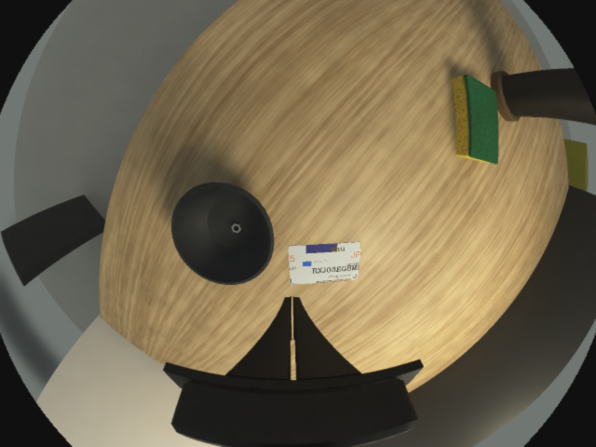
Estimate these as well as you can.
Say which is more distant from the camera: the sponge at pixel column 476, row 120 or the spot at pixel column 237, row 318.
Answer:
spot at pixel column 237, row 318
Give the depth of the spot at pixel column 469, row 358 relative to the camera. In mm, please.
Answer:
355
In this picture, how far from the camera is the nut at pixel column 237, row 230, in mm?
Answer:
205
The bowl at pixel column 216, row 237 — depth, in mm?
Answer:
210
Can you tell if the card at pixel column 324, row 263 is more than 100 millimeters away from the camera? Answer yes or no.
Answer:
yes
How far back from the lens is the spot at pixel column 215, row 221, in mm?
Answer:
204
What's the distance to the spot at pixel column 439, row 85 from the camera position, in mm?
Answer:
158
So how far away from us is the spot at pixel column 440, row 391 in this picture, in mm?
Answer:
352
